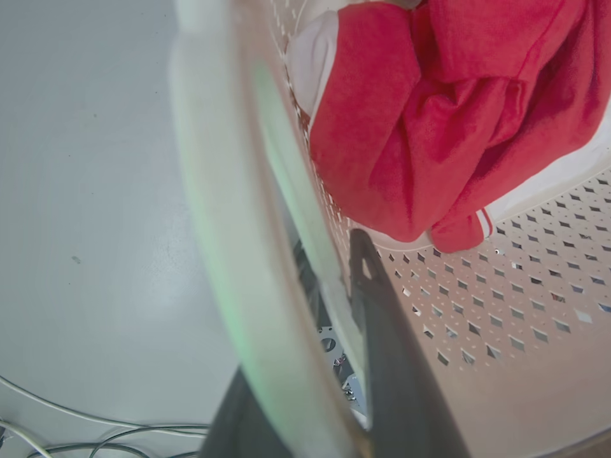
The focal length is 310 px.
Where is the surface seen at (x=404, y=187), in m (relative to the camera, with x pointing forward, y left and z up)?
(0.179, -0.058, 0.024)

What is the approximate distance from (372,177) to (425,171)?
30mm

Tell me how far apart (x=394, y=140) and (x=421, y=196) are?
1.41 inches

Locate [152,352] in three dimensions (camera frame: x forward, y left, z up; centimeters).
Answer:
(49.3, 22.6, -18.4)

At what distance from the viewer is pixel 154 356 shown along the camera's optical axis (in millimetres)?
494

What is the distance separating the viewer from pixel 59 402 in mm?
514

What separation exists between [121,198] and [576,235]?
0.52 meters

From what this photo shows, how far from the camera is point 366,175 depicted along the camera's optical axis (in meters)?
0.17

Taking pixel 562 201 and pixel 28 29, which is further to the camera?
pixel 28 29

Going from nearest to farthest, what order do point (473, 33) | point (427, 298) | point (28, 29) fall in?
point (473, 33), point (427, 298), point (28, 29)

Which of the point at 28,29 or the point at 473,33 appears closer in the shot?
the point at 473,33

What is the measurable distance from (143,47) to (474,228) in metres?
0.43

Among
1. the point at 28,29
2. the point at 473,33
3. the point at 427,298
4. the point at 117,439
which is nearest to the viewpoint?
the point at 473,33

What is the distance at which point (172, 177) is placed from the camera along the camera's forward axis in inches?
17.26

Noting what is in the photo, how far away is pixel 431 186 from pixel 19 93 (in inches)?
19.60

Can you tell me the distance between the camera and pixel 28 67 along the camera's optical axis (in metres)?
0.39

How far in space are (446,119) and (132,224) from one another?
1.417 ft

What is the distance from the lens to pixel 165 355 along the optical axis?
0.49 metres

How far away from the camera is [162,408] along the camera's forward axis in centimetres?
50.9

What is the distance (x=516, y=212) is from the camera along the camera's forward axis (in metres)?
0.26

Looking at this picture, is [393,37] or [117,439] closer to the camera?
[393,37]

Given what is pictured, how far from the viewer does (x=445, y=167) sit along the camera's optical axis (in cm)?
16.4

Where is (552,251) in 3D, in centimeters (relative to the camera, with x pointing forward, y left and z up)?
(23.4, -20.3, -1.9)
